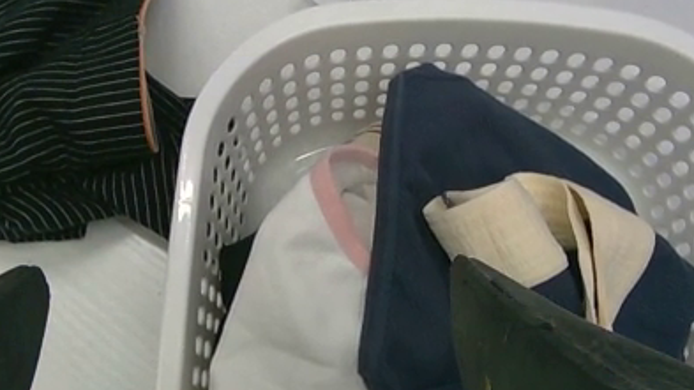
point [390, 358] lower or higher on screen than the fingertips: Lower.
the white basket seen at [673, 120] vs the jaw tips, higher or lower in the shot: Higher.
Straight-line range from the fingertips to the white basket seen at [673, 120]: 24.8 cm.
